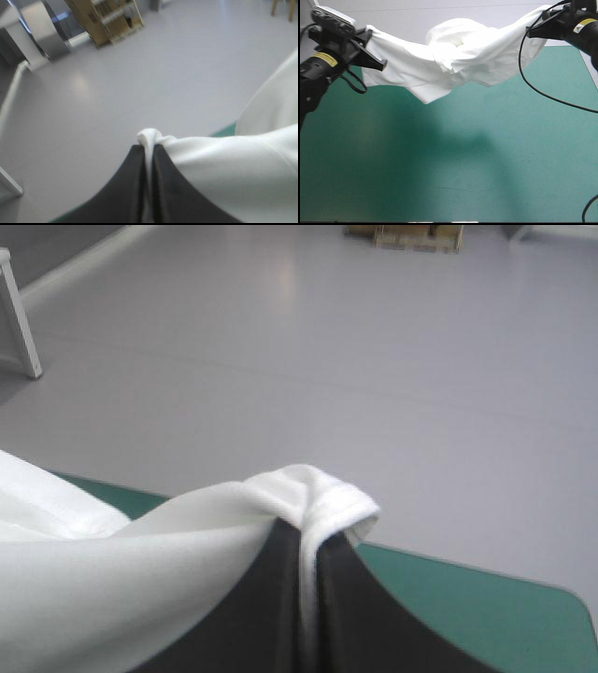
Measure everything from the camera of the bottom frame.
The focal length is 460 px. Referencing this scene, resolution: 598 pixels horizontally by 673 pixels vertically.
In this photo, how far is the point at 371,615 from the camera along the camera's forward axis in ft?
0.256

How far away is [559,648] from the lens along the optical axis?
0.590 metres

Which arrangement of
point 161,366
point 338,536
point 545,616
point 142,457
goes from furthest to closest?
1. point 161,366
2. point 142,457
3. point 545,616
4. point 338,536

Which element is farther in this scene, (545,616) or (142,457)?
(142,457)

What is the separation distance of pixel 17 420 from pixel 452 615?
200.6cm

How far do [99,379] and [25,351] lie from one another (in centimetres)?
34.7

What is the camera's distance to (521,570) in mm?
1506

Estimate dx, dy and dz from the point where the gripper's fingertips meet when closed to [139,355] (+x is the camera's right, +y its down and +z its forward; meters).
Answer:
(-0.849, -0.418, 2.358)

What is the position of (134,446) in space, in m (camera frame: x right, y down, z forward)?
(-0.673, 0.081, 1.911)

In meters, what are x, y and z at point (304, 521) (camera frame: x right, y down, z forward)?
(0.002, 0.022, 0.110)

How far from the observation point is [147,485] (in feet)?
5.700

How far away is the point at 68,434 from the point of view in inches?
77.04

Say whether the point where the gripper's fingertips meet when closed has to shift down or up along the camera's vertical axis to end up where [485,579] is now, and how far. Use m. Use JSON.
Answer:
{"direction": "down", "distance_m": 0.185}

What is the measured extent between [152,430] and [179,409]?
0.183 metres

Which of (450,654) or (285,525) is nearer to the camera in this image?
(450,654)

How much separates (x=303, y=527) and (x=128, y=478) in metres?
1.788

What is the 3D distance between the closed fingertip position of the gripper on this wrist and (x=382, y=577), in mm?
571

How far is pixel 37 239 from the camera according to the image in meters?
3.448

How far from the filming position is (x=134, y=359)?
2444 millimetres

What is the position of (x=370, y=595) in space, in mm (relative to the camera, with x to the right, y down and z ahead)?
(13, 29, 81)

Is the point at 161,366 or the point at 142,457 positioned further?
the point at 161,366

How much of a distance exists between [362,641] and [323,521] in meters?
0.043

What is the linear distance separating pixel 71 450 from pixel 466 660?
6.706ft

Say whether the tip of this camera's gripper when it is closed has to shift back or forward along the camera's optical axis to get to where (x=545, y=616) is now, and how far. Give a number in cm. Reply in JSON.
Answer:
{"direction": "forward", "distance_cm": 50.1}

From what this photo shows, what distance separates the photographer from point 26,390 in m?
2.183

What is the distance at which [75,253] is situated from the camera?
355.1 cm

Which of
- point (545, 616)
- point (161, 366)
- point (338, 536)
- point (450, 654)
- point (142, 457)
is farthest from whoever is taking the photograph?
point (161, 366)
